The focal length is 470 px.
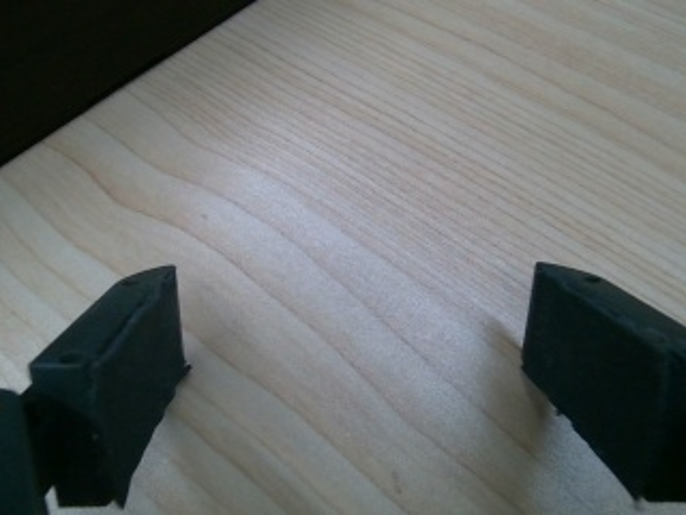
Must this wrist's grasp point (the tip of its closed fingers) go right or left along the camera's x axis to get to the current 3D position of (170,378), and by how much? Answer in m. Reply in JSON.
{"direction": "left", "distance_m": 0.034}

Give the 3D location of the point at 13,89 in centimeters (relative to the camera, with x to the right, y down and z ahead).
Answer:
(-8.5, -4.3, 11.3)

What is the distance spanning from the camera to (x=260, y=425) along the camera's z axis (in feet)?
0.31

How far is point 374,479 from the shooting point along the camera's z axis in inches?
3.58

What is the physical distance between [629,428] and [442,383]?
0.04 m

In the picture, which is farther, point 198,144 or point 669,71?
point 669,71

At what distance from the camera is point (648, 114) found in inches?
5.78

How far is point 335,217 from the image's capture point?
12.1 centimetres

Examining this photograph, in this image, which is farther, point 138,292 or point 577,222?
point 577,222

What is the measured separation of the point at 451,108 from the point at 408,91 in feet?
0.05

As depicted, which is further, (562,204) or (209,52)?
(209,52)

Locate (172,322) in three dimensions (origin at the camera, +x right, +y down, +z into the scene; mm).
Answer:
(-31, 12, 83)

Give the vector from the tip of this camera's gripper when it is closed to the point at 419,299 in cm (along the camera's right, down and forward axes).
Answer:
(1.7, 0.1, -0.2)

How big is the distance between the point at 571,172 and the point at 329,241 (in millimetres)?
72

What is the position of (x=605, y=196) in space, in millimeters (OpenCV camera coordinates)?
(71, -16, 130)

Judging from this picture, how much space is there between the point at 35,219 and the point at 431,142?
0.11 meters

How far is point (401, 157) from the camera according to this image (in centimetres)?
13.3

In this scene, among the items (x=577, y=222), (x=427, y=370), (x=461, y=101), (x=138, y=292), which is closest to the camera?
(x=138, y=292)

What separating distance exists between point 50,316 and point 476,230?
0.11 meters

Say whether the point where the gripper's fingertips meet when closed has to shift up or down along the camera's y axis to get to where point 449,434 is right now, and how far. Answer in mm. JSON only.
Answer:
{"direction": "down", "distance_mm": 28}

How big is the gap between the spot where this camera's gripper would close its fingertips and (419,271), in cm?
1.8

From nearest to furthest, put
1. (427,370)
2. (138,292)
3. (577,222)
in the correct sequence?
1. (138,292)
2. (427,370)
3. (577,222)

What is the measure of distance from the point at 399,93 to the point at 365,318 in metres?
0.08

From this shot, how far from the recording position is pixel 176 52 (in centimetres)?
14.9

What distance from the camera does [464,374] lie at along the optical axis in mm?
103

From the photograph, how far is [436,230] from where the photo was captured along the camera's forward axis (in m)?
0.12

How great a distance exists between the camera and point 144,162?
127 millimetres
